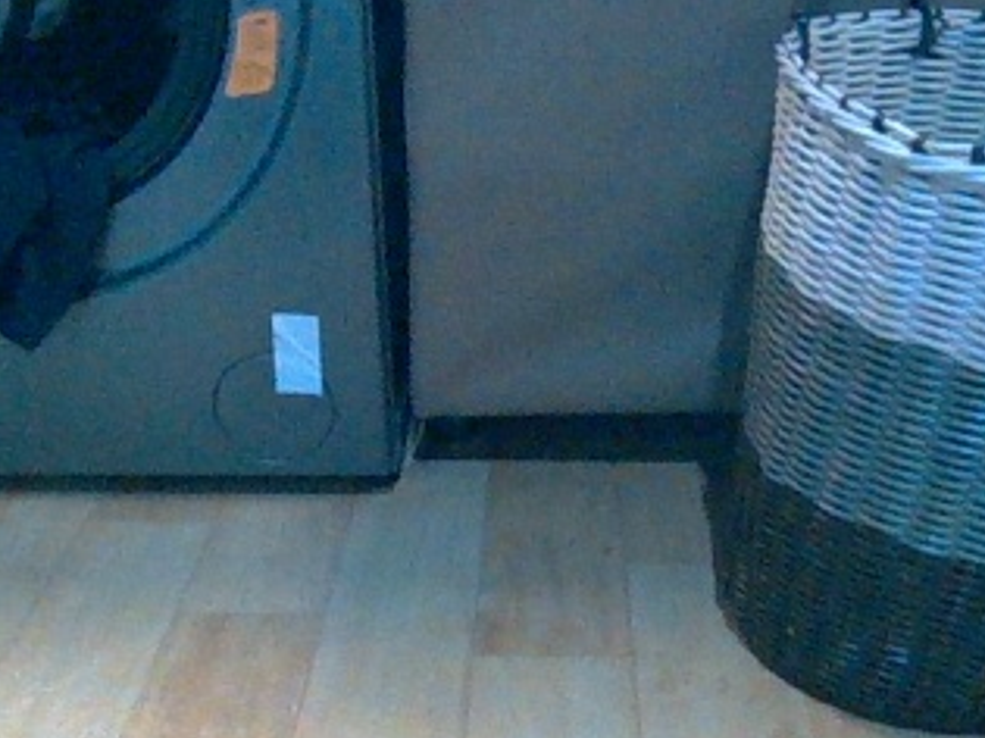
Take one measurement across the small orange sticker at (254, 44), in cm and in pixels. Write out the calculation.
Physical span ≈ 6.4 cm
Opposite edges: (250, 94), (258, 10)
Apparent span = sqrt((258 - 250)^2 + (94 - 10)^2) = 84 px
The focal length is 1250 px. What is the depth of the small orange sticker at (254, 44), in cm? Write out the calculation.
Depth = focal length * physical span / apparent span = 1250 * 6.4 / 84 = 95.2 cm
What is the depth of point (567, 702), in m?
0.957
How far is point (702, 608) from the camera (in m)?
1.052
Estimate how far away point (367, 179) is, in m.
1.047
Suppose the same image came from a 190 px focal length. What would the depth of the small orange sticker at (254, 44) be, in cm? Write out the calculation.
Depth = focal length * physical span / apparent span = 190 * 6.4 / 84 = 14.5 cm
